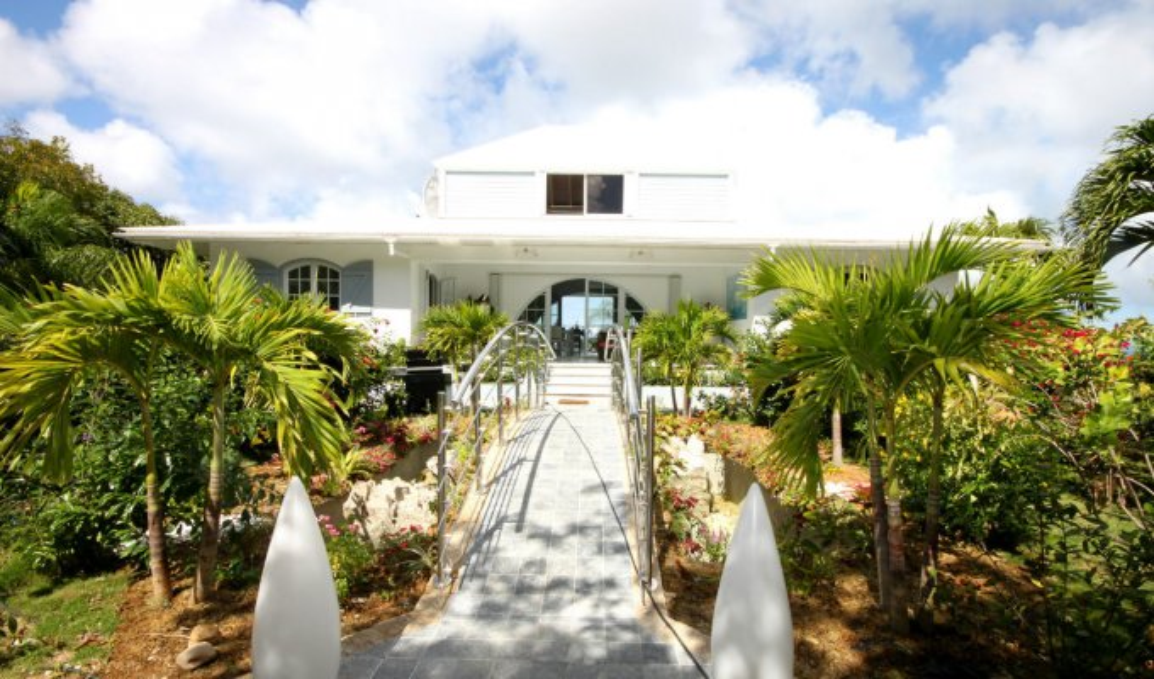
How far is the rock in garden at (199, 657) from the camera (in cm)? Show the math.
Endpoints: (176, 663), (216, 648)
Physical size ≈ 24.7 cm
Apparent size = √((216 - 176)² + (663 - 648)²) = 43 px
Focal length ≈ 560 px
Depth = focal length · physical size / apparent size = 560 · 24.7 / 43 = 321.7 cm
